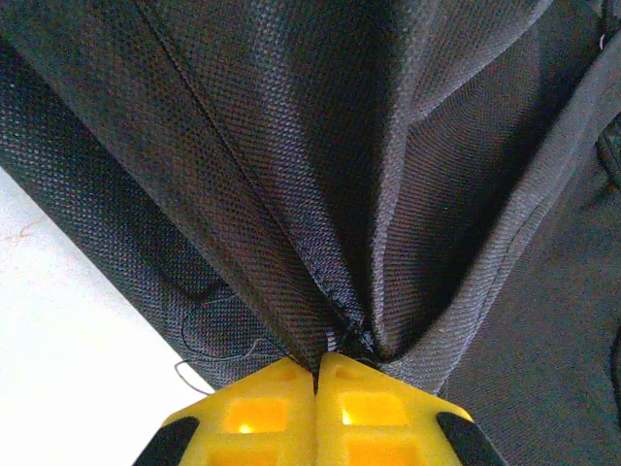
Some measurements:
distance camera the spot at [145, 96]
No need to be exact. 0.08 meters
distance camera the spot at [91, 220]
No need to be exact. 0.09 meters
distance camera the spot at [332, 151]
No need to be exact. 0.10 meters
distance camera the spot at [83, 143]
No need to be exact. 0.09 meters
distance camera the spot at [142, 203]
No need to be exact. 0.10 meters
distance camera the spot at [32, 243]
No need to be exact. 0.10 meters
